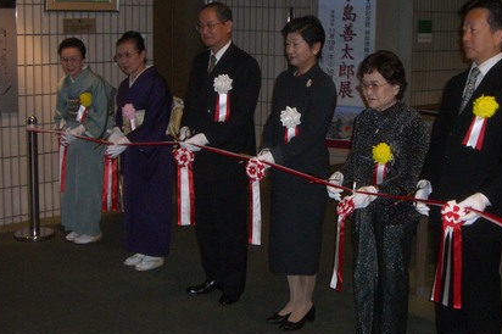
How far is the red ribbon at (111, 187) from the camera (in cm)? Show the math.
Opposite edges: (111, 157), (110, 212)
True span ~ 34.0 cm
Span in the image = sqrt((111 - 110)**2 + (212 - 157)**2) = 55 px
Focal length ~ 830 px
Depth = focal length * true span / span in the image = 830 * 34.0 / 55 = 513.1 cm
